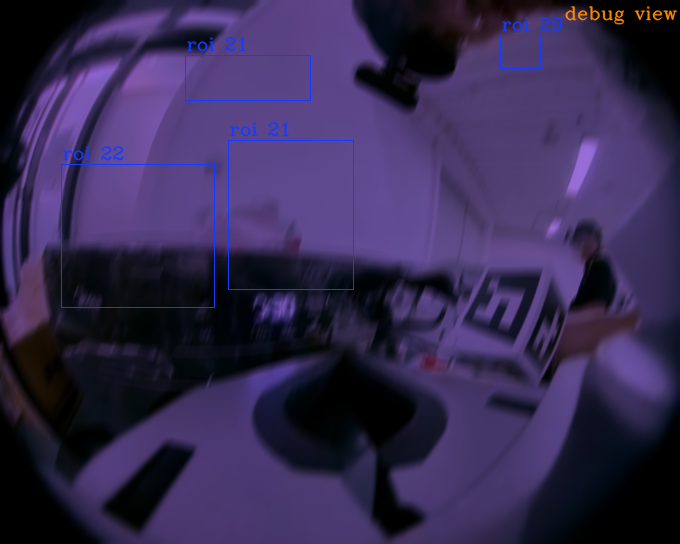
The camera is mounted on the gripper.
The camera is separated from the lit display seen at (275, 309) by 0.149 meters.
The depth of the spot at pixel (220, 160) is 0.705 meters.
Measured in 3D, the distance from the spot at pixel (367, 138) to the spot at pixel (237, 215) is 1.578 meters.
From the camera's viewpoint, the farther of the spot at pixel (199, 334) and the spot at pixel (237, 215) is the spot at pixel (237, 215).
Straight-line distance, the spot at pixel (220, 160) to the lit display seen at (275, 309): 1.113 meters.
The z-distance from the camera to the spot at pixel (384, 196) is 1.486 meters.
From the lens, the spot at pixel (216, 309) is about 0.117 meters away.
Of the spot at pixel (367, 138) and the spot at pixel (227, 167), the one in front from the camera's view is the spot at pixel (227, 167).
